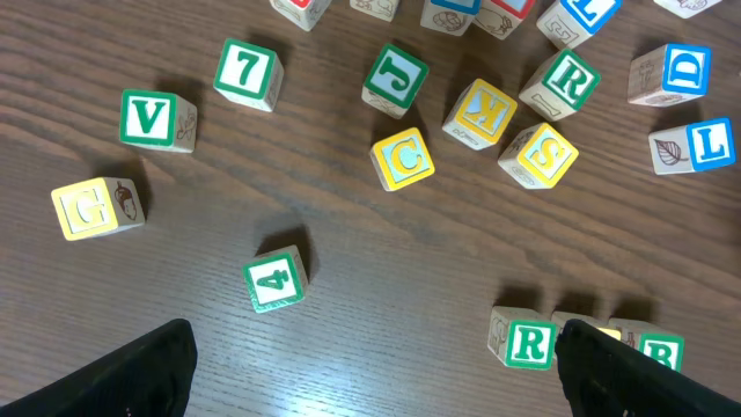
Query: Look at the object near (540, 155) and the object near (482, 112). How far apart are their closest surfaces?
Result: 1.2 centimetres
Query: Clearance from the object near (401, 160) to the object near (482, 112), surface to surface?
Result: 1.9 centimetres
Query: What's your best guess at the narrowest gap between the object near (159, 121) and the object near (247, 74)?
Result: 1.9 centimetres
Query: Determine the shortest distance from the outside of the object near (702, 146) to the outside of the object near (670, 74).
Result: 1.4 centimetres
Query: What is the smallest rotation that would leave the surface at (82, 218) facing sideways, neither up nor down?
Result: 87 degrees
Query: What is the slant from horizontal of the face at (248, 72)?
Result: 1 degree
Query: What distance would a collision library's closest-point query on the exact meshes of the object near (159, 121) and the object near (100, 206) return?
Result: 2.1 centimetres
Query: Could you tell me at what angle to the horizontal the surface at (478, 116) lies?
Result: 1 degree
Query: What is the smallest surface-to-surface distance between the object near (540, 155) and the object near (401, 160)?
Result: 4.8 centimetres
